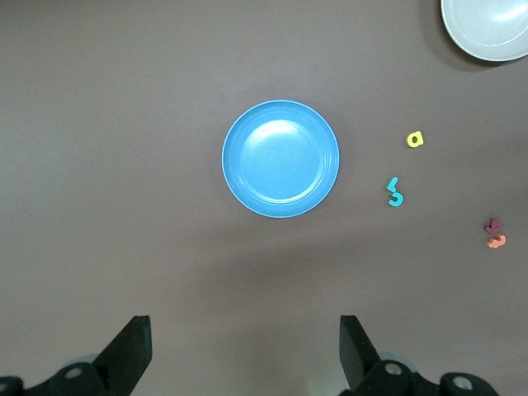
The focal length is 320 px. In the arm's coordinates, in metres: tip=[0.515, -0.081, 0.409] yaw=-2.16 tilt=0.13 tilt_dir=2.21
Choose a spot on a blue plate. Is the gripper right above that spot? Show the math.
Blue plate: at (281, 150)
Where the gripper would land: (270, 187)
Offset right in the picture ≈ 0.020 m
Offset up in the picture ≈ 0.064 m
Picture right, in the arm's axes = (cos(yaw), sin(yaw)) = (cos(-2.16), sin(-2.16)) = (-0.556, -0.831)
Picture up, in the arm's axes = (-sin(yaw), cos(yaw)) = (0.831, -0.556)
Move = offset right × picture right + offset up × picture up = 0.020 × (-0.556, -0.831) + 0.064 × (0.831, -0.556) = (0.042, -0.052) m
Goal = tip + move = (0.515, -0.081) + (0.042, -0.052) = (0.557, -0.133) m
Length of the move = √(0.042² + (-0.052)²) = 0.067 m
Lined up (within 0.02 m)? 0.067 ≥ 0.02, so no
